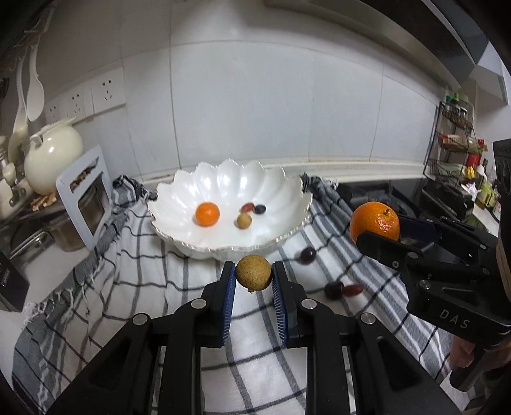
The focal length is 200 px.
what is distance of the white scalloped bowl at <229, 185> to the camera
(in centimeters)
43.9 cm
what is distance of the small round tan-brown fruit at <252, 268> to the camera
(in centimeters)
10.9 cm
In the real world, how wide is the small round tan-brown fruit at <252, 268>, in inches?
0.8 in
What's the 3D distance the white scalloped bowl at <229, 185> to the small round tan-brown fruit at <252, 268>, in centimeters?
34.9 cm
